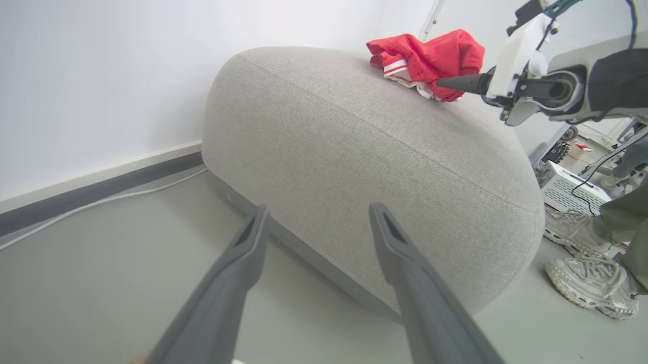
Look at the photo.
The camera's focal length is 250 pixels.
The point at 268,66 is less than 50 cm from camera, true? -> yes
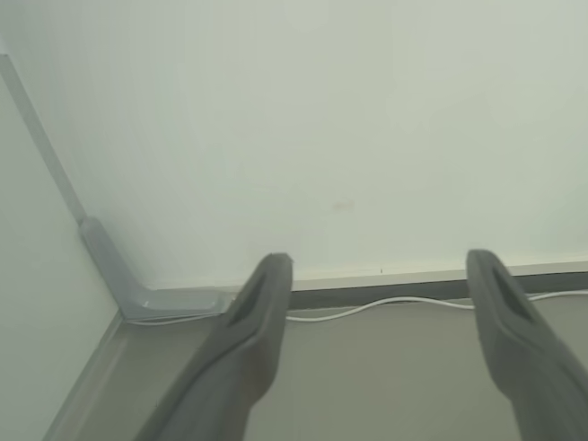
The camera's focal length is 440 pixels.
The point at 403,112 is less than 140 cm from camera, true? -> yes
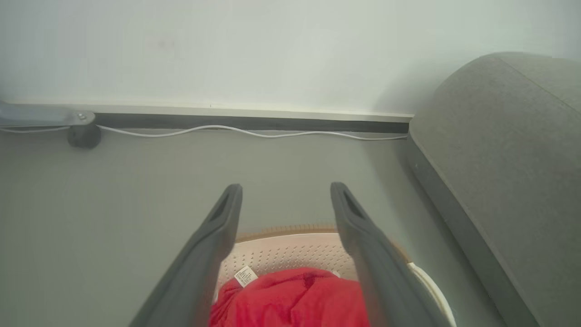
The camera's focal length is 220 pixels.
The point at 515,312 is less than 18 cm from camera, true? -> no
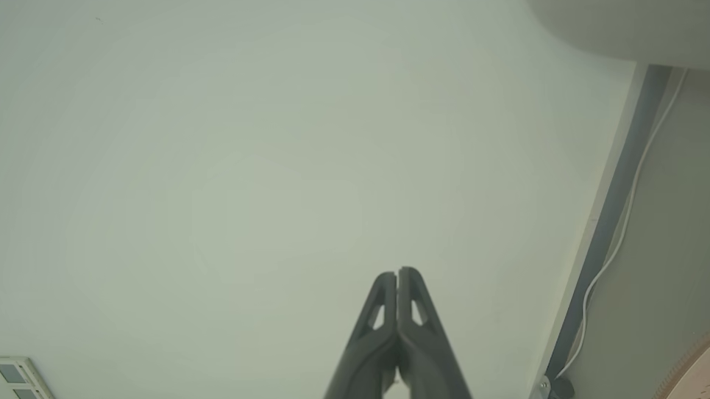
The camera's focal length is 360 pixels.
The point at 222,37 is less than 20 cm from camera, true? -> no
